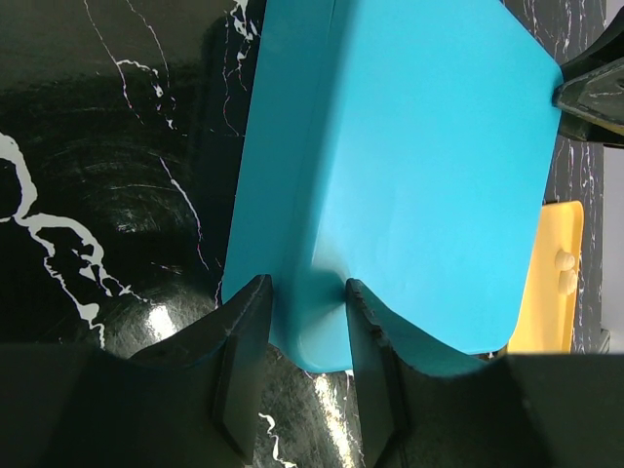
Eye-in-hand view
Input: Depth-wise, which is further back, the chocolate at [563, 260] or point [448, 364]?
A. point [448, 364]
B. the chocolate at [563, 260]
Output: B. the chocolate at [563, 260]
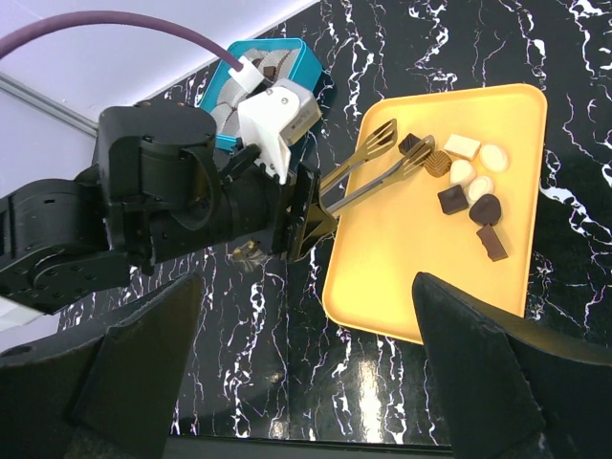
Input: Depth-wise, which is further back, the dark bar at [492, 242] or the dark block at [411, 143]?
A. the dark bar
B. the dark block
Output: B. the dark block
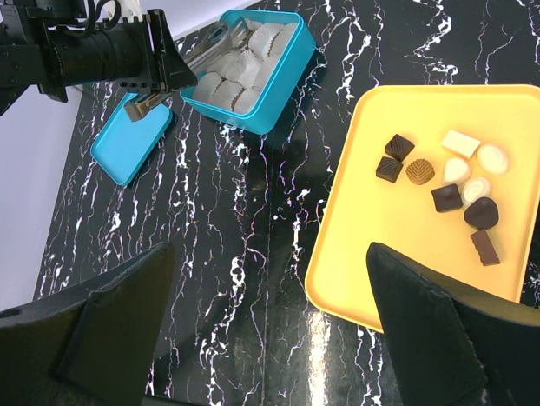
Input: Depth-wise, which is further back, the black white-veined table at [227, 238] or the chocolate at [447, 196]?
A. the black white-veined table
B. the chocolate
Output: A. the black white-veined table
